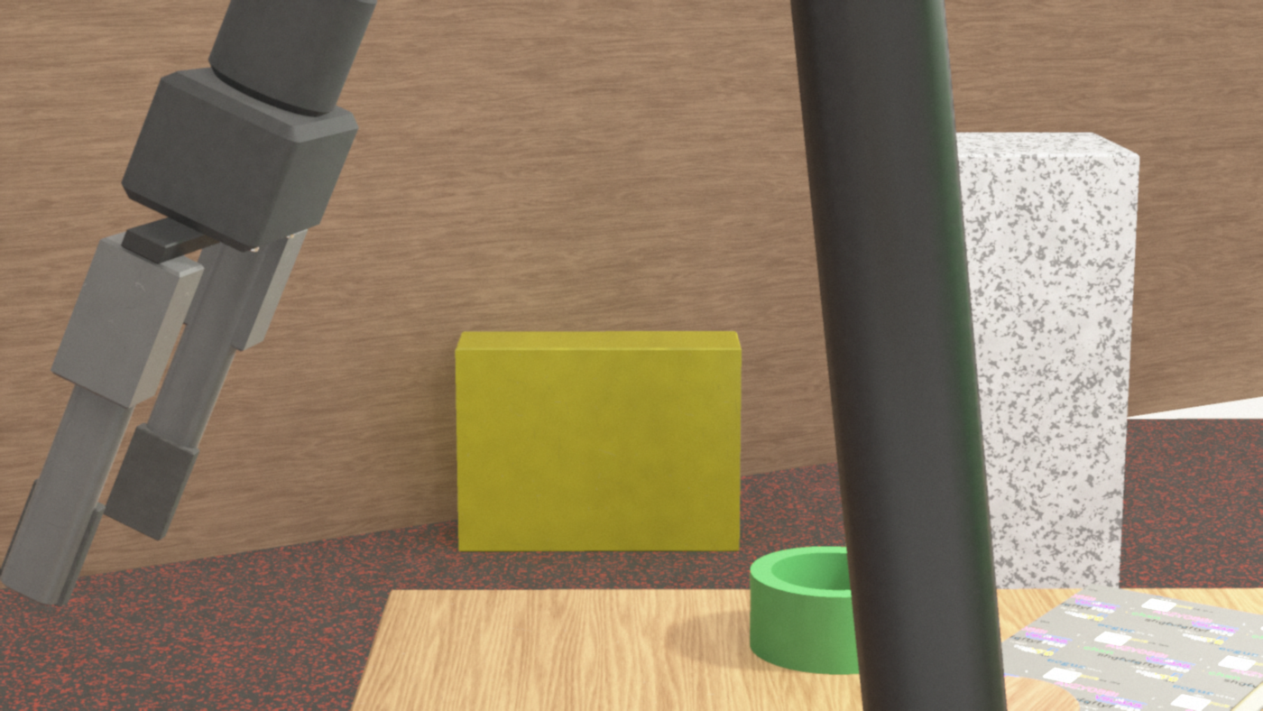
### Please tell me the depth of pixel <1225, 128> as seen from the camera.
about 572 cm

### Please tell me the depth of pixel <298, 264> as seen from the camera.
about 449 cm

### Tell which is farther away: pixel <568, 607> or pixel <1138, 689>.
pixel <568, 607>

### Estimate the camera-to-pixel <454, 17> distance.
about 456 cm

